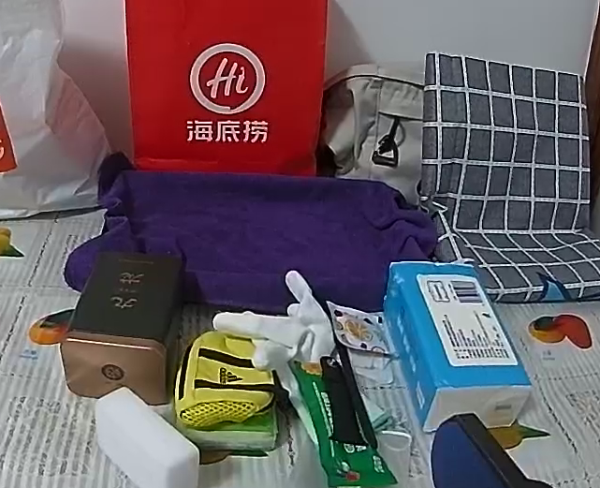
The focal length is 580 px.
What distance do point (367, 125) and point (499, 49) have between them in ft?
0.921

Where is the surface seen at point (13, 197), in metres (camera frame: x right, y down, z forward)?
(-0.321, -0.055, 0.591)

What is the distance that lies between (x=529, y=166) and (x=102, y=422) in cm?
59.3

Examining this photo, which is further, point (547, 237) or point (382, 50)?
point (382, 50)

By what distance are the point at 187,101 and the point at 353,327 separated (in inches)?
12.76

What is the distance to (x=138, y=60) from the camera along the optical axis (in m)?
0.611

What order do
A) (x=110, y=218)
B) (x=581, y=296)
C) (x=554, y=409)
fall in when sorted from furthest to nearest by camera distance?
(x=581, y=296), (x=110, y=218), (x=554, y=409)

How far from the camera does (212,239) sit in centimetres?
63.0

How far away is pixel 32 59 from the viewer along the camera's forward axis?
513mm

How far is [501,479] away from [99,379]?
38.5 centimetres

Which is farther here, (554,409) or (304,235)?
(304,235)

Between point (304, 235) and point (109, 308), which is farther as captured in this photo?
point (304, 235)

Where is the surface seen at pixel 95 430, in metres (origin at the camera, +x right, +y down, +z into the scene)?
(-0.154, 0.144, 0.405)

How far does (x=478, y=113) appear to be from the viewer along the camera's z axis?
66.2 cm

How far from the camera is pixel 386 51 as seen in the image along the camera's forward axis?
781 mm

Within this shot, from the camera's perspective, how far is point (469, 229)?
698 mm

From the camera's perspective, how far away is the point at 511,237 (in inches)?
27.54

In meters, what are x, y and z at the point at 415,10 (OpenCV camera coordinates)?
(0.172, -0.324, 0.756)

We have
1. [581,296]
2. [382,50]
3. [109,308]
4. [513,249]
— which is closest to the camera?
[109,308]

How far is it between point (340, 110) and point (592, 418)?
18.94 inches

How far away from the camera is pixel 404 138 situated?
2.337ft

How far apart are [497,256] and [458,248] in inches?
2.42

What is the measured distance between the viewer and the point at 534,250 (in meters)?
0.676
